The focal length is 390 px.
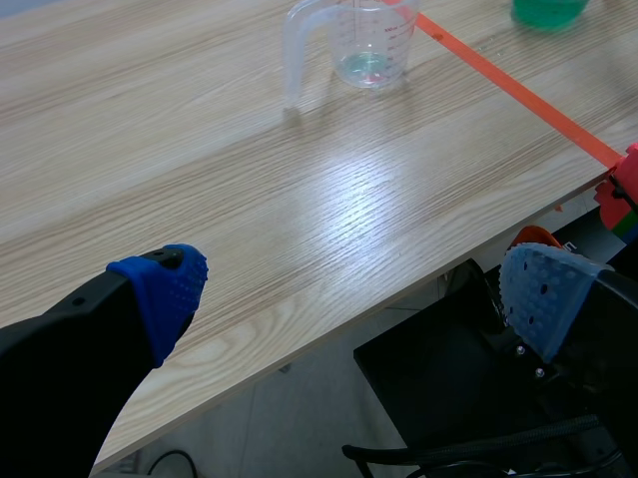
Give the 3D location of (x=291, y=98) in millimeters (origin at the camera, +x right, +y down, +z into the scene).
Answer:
(-27, -136, 381)

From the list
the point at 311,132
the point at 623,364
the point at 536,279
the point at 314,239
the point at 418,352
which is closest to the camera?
the point at 623,364

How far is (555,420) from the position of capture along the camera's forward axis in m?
0.415

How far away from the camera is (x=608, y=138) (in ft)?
1.102

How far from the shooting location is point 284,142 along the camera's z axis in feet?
1.182

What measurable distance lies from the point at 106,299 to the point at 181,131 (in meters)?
0.334

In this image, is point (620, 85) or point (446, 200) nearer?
point (446, 200)

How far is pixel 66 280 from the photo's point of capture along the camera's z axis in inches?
11.73

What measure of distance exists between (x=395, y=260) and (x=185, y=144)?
22.5cm

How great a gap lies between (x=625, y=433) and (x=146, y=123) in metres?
0.418

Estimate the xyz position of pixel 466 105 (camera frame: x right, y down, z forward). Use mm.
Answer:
(139, -126, 369)

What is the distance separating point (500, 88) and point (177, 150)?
315 millimetres

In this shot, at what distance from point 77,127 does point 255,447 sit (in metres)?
0.793

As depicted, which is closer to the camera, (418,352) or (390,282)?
(390,282)

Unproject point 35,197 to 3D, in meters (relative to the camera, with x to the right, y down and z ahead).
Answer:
(-0.251, -0.037, 0.347)

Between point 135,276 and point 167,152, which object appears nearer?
point 135,276

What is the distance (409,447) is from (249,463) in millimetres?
595

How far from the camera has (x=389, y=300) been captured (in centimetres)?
27.5

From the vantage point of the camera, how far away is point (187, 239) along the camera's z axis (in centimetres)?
31.0

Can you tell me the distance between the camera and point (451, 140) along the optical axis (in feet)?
1.136

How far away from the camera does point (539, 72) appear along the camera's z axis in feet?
1.270

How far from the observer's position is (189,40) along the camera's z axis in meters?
0.463

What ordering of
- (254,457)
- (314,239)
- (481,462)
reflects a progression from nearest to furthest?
(314,239) < (481,462) < (254,457)
